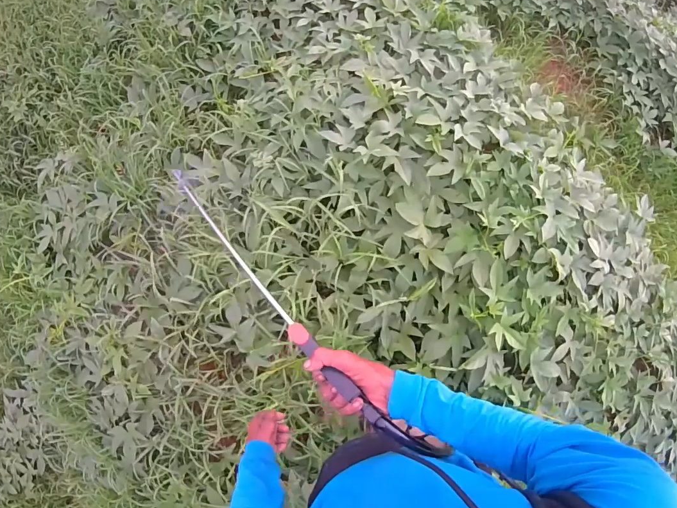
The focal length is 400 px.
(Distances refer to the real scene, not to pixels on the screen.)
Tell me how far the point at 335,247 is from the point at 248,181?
1.287 ft

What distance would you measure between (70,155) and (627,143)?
236.6cm

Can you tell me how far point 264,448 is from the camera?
629 millimetres

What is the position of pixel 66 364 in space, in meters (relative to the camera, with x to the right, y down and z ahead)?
(-0.893, 0.367, 1.024)

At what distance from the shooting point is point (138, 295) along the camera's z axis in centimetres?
111.6

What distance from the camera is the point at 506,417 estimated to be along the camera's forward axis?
1.370 feet

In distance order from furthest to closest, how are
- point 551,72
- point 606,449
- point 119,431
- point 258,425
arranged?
1. point 551,72
2. point 119,431
3. point 258,425
4. point 606,449

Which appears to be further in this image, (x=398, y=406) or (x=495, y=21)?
(x=495, y=21)

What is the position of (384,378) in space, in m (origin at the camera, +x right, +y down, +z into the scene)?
(0.055, 0.152, 0.463)

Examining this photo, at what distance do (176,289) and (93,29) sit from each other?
53.52 inches

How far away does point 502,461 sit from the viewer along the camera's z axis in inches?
15.68

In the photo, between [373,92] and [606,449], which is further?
[373,92]

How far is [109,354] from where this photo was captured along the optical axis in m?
1.040

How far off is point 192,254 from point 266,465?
733 millimetres

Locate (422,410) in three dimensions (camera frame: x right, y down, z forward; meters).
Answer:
(0.100, 0.192, 0.448)

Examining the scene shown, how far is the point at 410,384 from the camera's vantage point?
46.2cm

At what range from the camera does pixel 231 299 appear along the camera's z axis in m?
1.152

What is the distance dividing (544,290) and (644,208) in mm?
721

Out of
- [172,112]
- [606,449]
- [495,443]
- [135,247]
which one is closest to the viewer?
[606,449]

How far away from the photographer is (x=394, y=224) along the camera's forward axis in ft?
3.890

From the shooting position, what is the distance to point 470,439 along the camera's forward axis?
1.399 ft

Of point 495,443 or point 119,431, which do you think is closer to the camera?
point 495,443

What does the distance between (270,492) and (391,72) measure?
1262 mm
